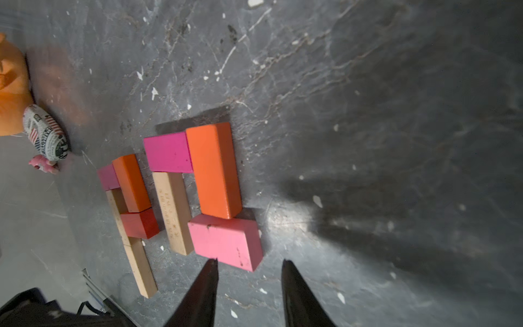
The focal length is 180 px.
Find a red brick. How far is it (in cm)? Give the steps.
Location: (140, 224)
Edge pixels: (138, 212), (143, 238)
Span in pixels = √((143 - 138)² + (238 - 212)²) = 26 px
Physical span ≈ 3.0 cm
Depth = focal length × physical span / span in pixels = 180 × 3.0 / 26 = 20.8 cm
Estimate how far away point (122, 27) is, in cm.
16.8
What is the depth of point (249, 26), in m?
0.10
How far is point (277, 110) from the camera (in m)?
0.11
